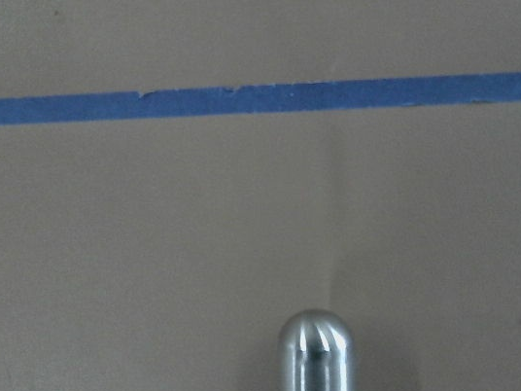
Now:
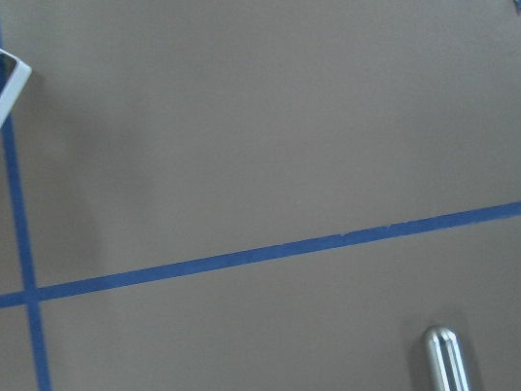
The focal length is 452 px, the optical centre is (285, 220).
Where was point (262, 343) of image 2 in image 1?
out of view
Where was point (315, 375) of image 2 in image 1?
[63, 350]
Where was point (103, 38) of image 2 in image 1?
out of view
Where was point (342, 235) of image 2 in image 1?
[141, 96]
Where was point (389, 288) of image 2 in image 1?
[218, 213]
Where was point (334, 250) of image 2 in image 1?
[122, 124]
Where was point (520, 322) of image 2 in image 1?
[461, 315]
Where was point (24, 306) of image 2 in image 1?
out of view
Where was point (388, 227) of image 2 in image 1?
[234, 90]
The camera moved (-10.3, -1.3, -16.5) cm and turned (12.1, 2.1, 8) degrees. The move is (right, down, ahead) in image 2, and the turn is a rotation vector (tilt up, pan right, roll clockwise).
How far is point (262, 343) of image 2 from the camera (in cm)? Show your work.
Match in image 1: out of view, so can't triangulate
Depth ≈ 32.4 cm
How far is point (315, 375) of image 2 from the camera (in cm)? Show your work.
Match in image 1: (63, 350)
Lens distortion: small
Without the rotation = (63, 350) rotated by (-12.1, -2.1, -8) degrees = (49, 501)
Disparity in x = 49 − 315 = -266 px
Pixels from centre = 49 − 285 = -236 px
Depth = (focal length × move right − pixels from centre × move ahead) ÷ disparity = (452 × (-10.3) − (-236) × (-16.5)) ÷ (-266) = (-4655.6 − 3894) ÷ (-266) = -8549.6 ÷ (-266) = 32.1 cm
